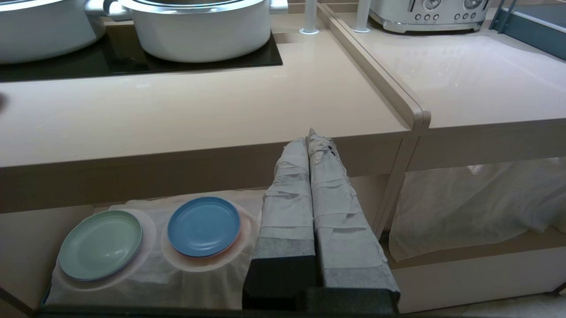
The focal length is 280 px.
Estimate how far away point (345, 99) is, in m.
0.499
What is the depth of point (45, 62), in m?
0.629
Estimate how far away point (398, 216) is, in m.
0.756
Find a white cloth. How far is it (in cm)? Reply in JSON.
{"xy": [470, 206], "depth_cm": 77.5}
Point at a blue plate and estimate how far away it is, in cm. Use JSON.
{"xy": [203, 230], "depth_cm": 77.0}
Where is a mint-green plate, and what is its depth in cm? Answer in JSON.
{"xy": [101, 243], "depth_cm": 74.1}
